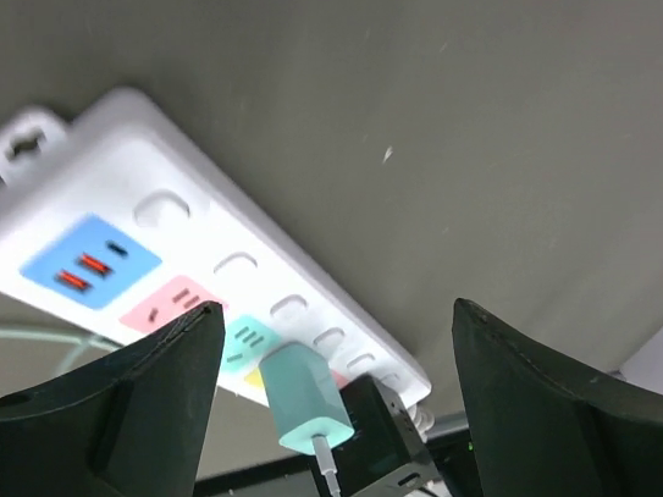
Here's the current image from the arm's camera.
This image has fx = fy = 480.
Operator: what depth is pixel (255,281) at
(A) 32.8 centimeters
(B) 20.3 centimeters
(C) 52.9 centimeters
(D) 85.3 centimeters
Robot: B
Operator: camera to pixel (360,127) distance pls
(A) 52.7 centimeters
(B) 83.8 centimeters
(C) 20.8 centimeters
(D) 33.1 centimeters
Robot: C
Operator: camera to the teal plug at (302,403) distance pls
(A) 22.2 centimeters
(B) 60.1 centimeters
(C) 36.5 centimeters
(D) 98.9 centimeters
Robot: A
